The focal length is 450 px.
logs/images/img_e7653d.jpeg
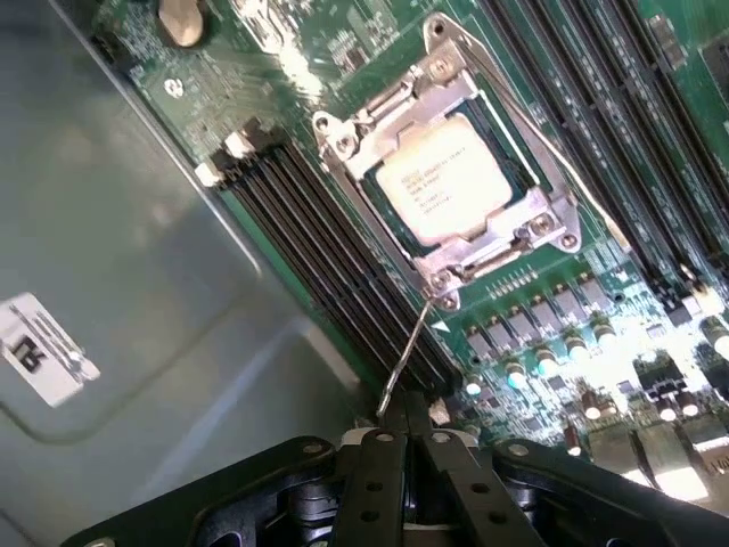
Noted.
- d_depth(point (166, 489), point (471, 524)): 5.7 centimetres
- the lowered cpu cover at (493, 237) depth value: 17.6 centimetres
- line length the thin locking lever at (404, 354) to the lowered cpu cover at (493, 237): 7.0 centimetres
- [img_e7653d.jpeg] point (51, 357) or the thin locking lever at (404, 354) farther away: the thin locking lever at (404, 354)
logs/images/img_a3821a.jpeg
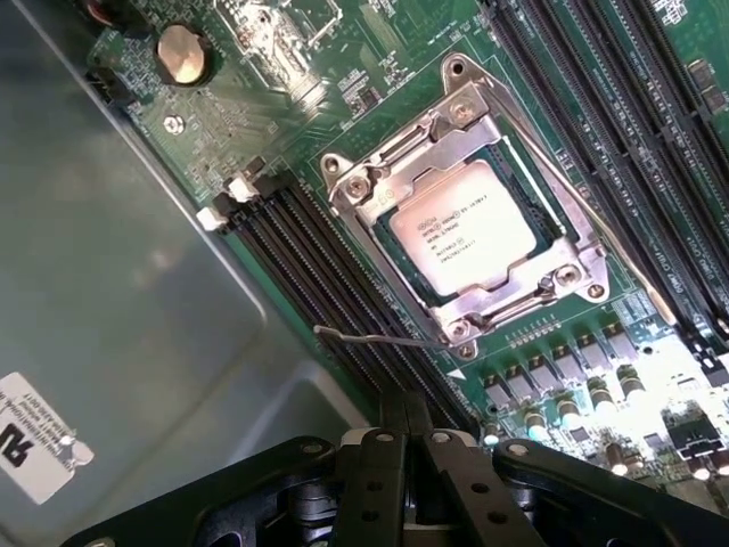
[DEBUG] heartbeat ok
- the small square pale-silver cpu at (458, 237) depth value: 16.3 centimetres
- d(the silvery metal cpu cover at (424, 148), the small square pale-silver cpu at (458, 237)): 3.4 centimetres
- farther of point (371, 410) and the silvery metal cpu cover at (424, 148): point (371, 410)
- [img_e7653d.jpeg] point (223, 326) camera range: 17.8 centimetres
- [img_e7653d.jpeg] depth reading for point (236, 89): 18.7 centimetres
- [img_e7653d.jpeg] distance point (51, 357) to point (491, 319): 16.1 centimetres
